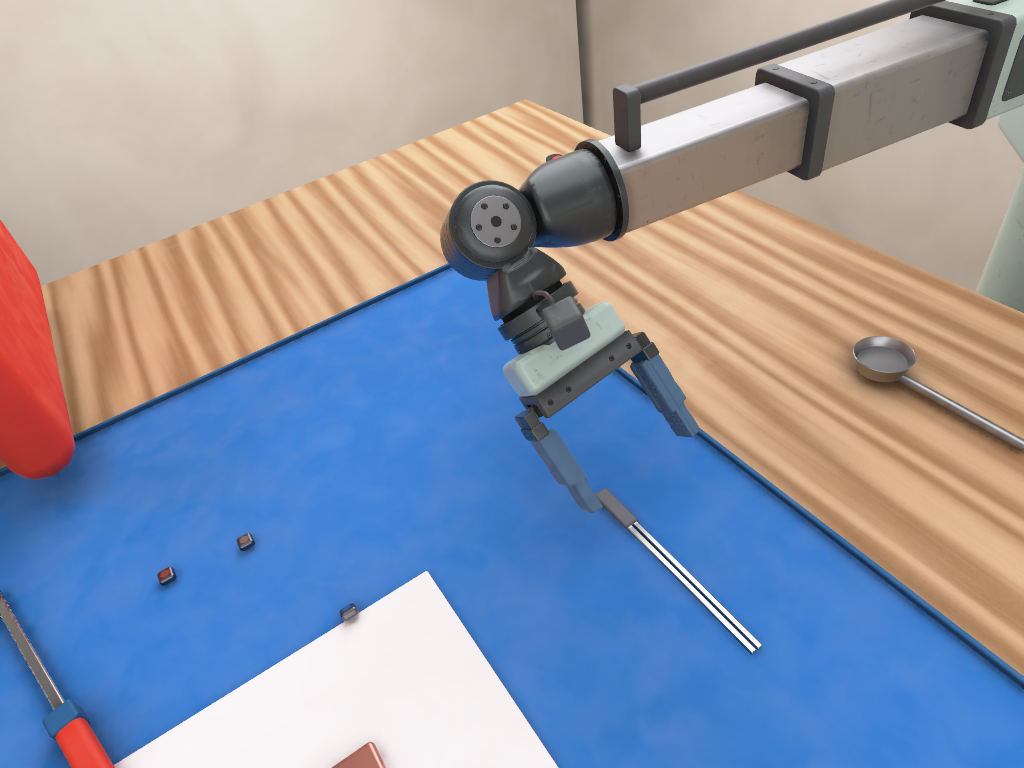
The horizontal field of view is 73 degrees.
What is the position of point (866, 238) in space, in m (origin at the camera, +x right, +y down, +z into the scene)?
(1.003, -0.412, 1.961)

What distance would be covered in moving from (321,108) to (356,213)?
4.236 feet

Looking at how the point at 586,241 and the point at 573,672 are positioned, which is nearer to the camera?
the point at 573,672

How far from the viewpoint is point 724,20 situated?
2027mm

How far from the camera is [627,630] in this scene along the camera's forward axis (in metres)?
0.523

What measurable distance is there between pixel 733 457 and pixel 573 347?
0.199 metres

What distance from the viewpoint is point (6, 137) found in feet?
5.873

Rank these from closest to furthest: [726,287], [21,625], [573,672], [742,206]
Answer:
[573,672] → [21,625] → [726,287] → [742,206]

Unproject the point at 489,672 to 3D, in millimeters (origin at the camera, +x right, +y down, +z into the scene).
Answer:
(-17, 212, 510)

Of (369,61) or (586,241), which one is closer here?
(586,241)

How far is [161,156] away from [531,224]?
1887 millimetres

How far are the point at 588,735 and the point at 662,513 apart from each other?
194 millimetres

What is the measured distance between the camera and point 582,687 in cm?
49.6

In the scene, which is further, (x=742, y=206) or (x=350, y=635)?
(x=742, y=206)

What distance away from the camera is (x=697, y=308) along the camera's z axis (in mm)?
808

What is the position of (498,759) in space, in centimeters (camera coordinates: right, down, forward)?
(-0.9, 25.2, 46.5)

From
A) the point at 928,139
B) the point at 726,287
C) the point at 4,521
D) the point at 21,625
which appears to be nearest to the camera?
the point at 21,625

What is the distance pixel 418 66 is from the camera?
7.502 feet

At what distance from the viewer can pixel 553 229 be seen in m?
0.528

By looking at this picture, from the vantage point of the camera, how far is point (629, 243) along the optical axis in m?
0.929

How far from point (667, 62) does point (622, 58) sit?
233 millimetres

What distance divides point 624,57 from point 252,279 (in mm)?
1939

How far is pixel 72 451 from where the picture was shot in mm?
682
